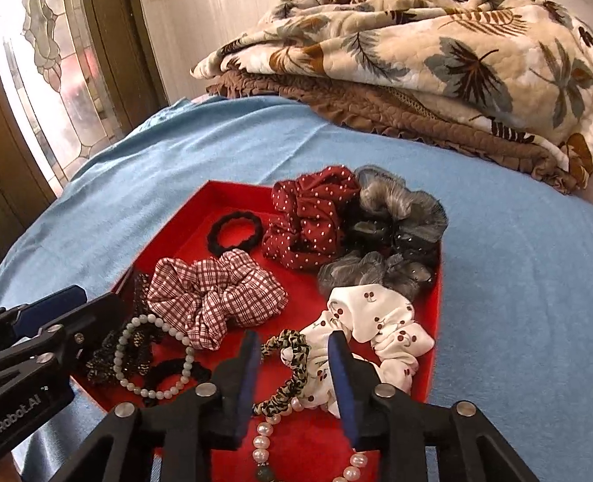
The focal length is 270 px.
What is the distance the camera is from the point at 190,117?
496mm

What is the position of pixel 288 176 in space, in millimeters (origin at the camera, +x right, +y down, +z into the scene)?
(-10, -82, 340)

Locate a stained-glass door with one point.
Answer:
(43, 61)

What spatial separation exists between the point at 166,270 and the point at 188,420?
0.450 feet

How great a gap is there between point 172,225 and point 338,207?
0.509 feet

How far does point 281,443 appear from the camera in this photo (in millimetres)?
130

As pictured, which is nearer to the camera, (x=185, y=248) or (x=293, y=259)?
(x=293, y=259)

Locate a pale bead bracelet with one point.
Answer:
(136, 351)

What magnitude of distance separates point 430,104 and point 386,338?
1.271 ft

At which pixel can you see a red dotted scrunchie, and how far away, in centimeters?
[310, 222], 19.2 centimeters

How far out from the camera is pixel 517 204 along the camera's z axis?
0.275 m

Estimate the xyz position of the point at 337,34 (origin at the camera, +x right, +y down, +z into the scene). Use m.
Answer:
(0.076, -0.382, 0.395)

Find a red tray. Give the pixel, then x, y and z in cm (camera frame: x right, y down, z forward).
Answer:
[190,222], at (-10.7, -2.1, 26.5)

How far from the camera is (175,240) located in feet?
0.814

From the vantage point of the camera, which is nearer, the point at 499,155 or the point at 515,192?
the point at 515,192

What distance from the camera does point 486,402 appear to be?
13.2cm

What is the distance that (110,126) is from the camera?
781 millimetres

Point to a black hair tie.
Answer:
(234,230)

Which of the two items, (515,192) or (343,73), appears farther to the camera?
(343,73)

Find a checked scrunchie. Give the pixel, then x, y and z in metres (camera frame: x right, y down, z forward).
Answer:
(217,296), at (-0.052, 0.036, 0.172)

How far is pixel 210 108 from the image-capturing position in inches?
19.35

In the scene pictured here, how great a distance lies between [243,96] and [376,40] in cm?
32.9

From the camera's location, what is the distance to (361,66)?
36.1 centimetres
